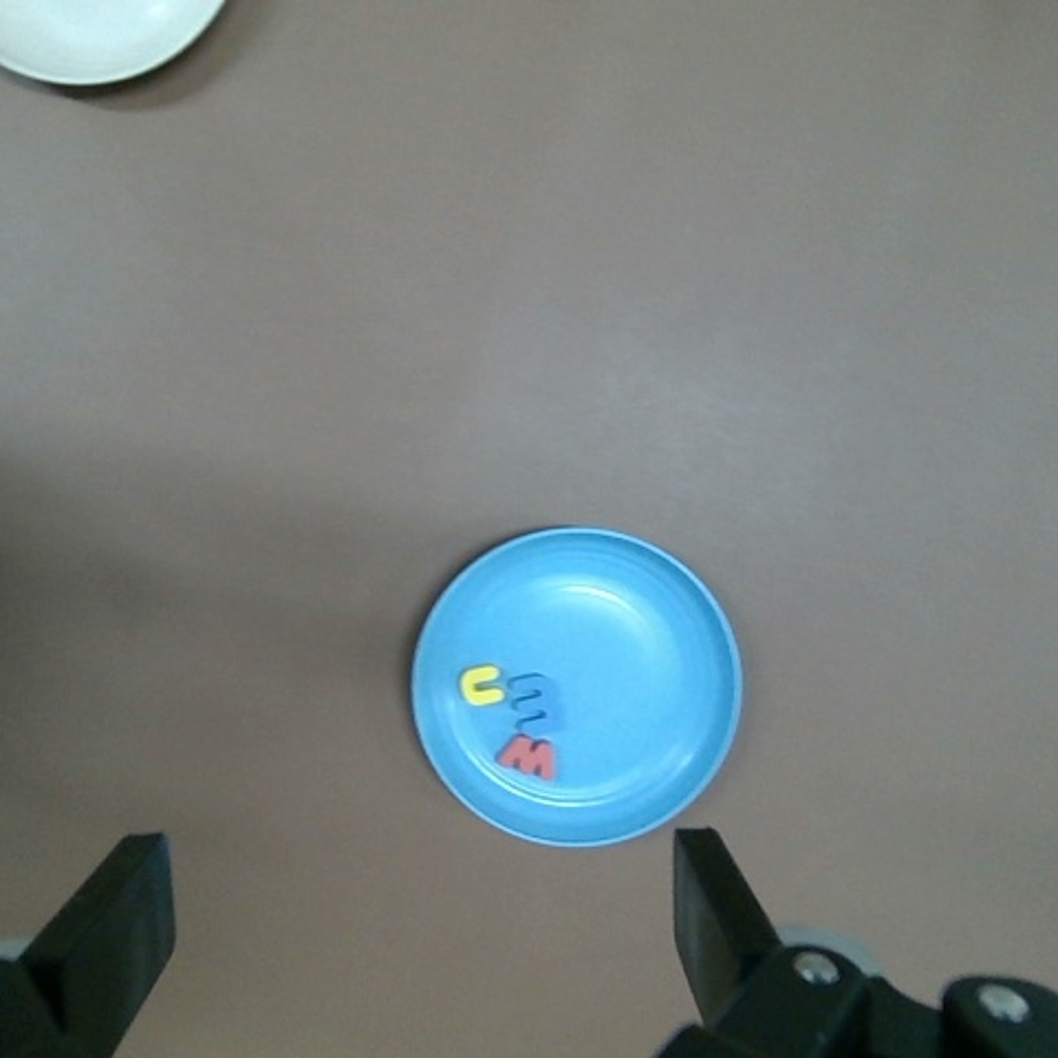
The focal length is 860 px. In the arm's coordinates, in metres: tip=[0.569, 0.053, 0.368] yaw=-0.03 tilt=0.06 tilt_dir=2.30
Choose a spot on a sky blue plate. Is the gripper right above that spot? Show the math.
Sky blue plate: at (576, 666)
Where the gripper would land: (481, 587)
Error right in the picture ≈ 0.058 m
Error up in the picture ≈ -0.052 m
Picture right, in the arm's axes = (cos(yaw), sin(yaw)) = (cos(-0.03), sin(-0.03)) = (1.000, -0.030)
Picture up, in the arm's axes = (-sin(yaw), cos(yaw)) = (0.030, 1.000)
Move = error right · picture right + error up · picture up = 0.058 · (1.000, -0.030) + (-0.052) · (0.030, 1.000) = (0.056, -0.054) m
Target = tip + move = (0.569, 0.053) + (0.056, -0.054) = (0.625, -0.001) m
Distance to move = √(0.056² + (-0.054)²) = 0.078 m
Lined up (within 0.02 m)? 0.078 ≥ 0.02, so no
